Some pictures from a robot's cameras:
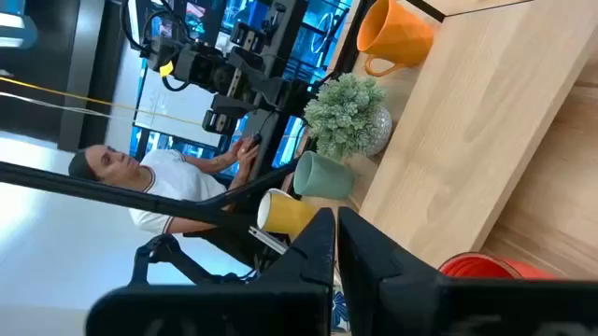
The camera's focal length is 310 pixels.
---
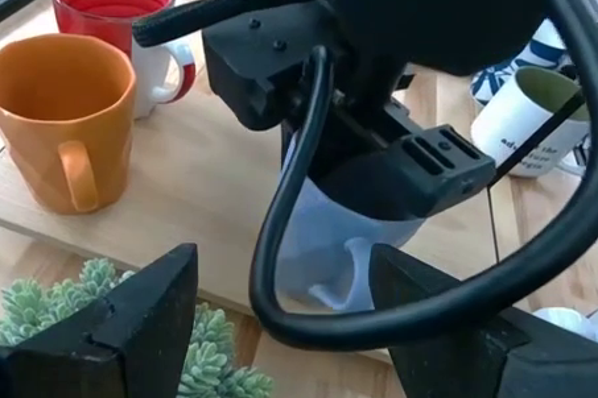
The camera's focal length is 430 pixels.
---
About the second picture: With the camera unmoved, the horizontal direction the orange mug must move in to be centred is right.
